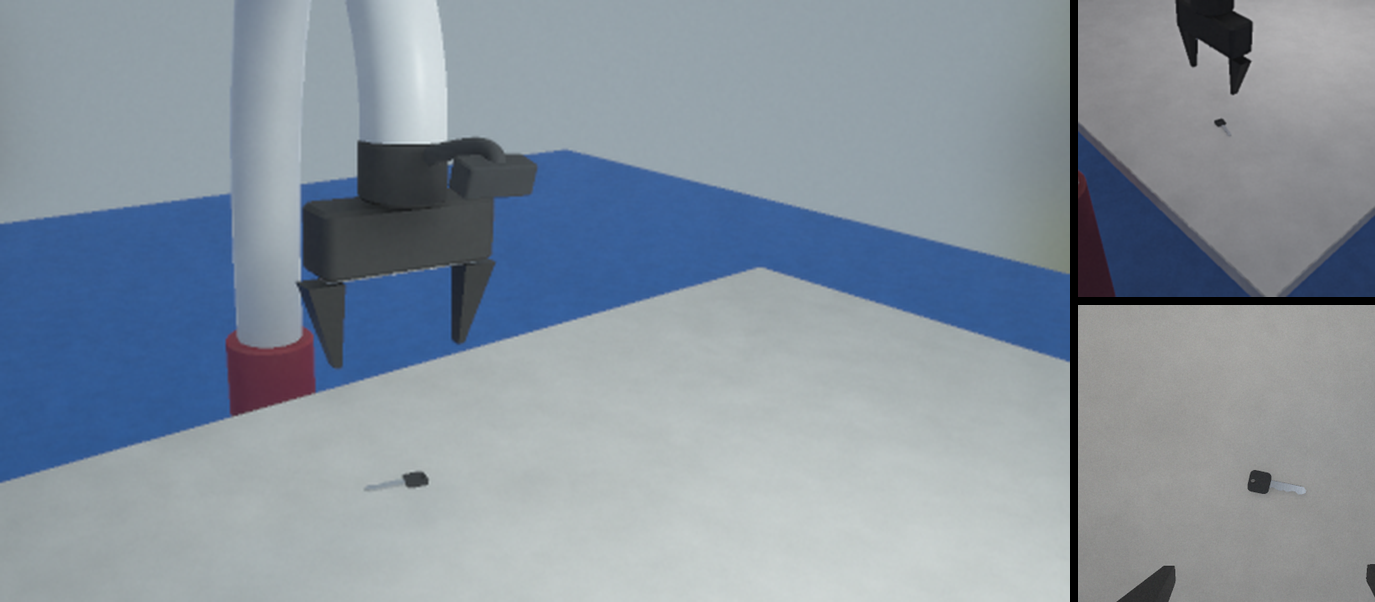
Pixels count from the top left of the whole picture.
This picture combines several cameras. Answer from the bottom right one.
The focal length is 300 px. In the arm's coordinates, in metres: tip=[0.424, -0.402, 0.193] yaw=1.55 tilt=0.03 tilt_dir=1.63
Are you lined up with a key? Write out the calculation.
Key: pixel (1267, 483)
Going straight down, the gripper lands at: (1262, 502)
Offset right in the image ~ 0.005 m
Offset up in the image ~ 0.019 m
Image right, in the arm's axes = (cos(yaw), sin(yaw)) = (cos(1.55), sin(1.55)) = (0.021, 1.000)
Image up, in the arm's axes = (-sin(yaw), cos(yaw)) = (-1.000, 0.021)
Move = offset right * image right + offset up * image up = 0.005 * (0.021, 1.000) + 0.019 * (-1.000, 0.021) = (-0.019, 0.005) m
New position = tip + move = (0.424, -0.402) + (-0.019, 0.005) = (0.405, -0.397) m
Distance to move = sqrt((-0.019)**2 + 0.005**2) = 0.01965 m
Lined up (within 0.02 m)? 0.01965 < 0.02, so yes
